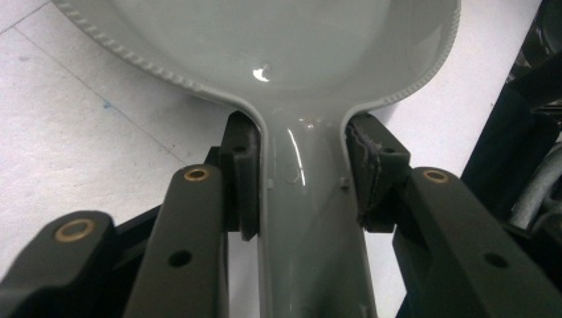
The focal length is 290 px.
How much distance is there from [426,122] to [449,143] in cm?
2.0

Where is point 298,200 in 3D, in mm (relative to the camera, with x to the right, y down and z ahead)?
(5, 12, 86)

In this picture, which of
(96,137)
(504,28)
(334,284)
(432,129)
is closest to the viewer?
(334,284)

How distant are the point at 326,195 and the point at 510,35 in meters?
0.212

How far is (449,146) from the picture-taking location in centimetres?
16.5

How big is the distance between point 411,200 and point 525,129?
34.3cm

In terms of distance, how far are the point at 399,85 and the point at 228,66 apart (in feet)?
0.218

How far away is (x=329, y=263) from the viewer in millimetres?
81

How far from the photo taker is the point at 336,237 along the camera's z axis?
3.29 inches

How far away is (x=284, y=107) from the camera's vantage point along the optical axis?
0.326 ft

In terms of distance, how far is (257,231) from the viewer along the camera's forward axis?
0.086 metres

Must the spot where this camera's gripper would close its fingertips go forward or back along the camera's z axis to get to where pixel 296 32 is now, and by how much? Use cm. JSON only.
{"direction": "forward", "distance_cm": 2.1}

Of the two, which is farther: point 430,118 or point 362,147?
point 430,118

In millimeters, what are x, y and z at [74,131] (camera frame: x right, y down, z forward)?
(-78, -10, 108)

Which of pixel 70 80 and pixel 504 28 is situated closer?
pixel 70 80

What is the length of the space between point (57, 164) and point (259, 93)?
0.078 metres

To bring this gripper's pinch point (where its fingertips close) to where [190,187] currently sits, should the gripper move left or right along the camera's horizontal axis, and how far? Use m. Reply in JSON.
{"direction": "left", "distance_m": 0.027}

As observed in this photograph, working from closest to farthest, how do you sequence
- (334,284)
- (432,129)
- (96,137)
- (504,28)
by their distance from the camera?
(334,284) → (96,137) → (432,129) → (504,28)

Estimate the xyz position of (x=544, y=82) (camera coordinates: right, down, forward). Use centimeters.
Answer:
(36.2, -10.5, 39.3)

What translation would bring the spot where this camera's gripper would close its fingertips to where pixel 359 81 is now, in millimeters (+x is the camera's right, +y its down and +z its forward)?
(29, -28, 14)

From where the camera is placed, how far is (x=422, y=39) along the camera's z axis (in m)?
0.131

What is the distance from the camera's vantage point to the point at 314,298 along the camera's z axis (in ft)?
0.253

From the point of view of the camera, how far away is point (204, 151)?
0.399ft

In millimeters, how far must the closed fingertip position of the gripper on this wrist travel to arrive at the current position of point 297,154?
17

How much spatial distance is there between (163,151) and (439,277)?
0.337ft

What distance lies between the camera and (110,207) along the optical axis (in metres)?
0.106

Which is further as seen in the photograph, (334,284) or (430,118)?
(430,118)
